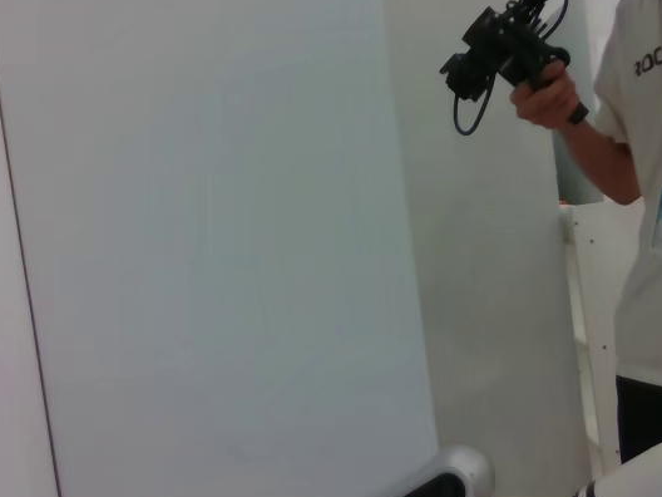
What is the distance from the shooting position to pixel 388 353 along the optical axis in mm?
773

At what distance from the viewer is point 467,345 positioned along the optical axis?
71.64 inches

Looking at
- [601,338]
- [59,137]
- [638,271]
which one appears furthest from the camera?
[601,338]

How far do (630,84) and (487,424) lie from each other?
1018 millimetres

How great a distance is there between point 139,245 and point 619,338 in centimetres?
69.4

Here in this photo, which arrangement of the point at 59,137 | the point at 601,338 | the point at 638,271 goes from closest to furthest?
the point at 59,137 → the point at 638,271 → the point at 601,338

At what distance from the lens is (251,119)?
2.489 ft

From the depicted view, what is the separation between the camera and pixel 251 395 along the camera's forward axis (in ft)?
2.551

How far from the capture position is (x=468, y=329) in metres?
1.817

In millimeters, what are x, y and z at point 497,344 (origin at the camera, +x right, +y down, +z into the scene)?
(394, 228, 1822)

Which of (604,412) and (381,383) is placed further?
(604,412)

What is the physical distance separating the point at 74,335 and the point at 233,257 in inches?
7.06

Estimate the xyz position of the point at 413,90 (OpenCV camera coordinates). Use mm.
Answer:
(192, -369, 1788)

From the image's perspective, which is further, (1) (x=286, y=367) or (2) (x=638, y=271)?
(2) (x=638, y=271)

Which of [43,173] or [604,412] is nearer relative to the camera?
[43,173]

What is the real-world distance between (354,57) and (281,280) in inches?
9.21

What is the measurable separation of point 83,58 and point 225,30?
0.143 meters

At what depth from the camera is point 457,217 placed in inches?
70.97

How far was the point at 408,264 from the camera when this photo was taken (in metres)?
0.770

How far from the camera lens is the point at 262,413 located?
778 millimetres

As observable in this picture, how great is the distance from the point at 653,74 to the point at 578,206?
0.793 m

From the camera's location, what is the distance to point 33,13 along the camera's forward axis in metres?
0.753

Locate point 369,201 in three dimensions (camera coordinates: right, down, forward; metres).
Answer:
(0.038, -0.047, 0.763)
